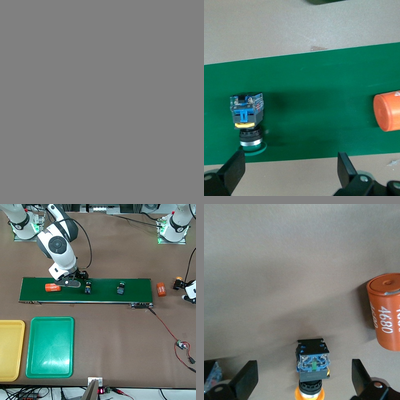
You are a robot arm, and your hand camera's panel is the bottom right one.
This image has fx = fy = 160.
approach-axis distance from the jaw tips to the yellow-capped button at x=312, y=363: 1.1 cm
